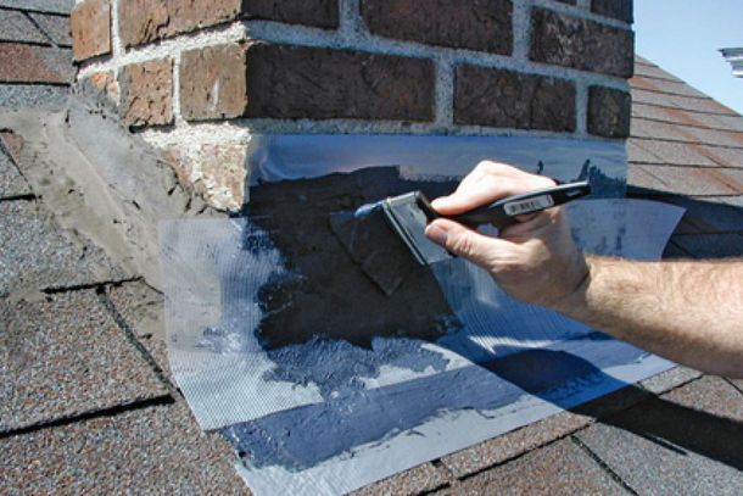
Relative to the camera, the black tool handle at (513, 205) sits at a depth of 0.86 m.
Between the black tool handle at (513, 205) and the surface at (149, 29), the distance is 0.37 m.
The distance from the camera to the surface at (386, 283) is 0.96 m.
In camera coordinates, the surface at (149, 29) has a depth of 0.97 m.
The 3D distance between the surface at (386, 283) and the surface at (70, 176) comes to 0.34 m.
